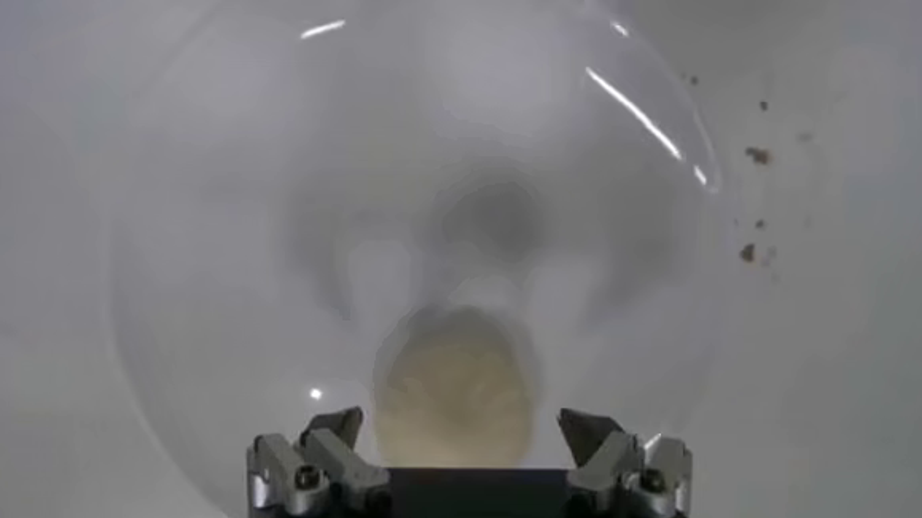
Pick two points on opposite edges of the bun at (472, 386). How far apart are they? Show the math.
Real size ≈ 8.8 cm
Edge pixels: (375, 386), (537, 386)
Size in pixels = 537 - 375 = 162 px
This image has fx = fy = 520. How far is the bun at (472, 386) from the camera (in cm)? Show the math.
Distance = focal length × real size / size in pixels = 520 × 8.8 / 162 = 28.2 cm
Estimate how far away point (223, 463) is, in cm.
27.6
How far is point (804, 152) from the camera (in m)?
0.297
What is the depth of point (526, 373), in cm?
28.5
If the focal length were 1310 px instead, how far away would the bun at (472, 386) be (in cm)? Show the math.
Distance = focal length × real size / size in pixels = 1310 × 8.8 / 162 = 71.2 cm
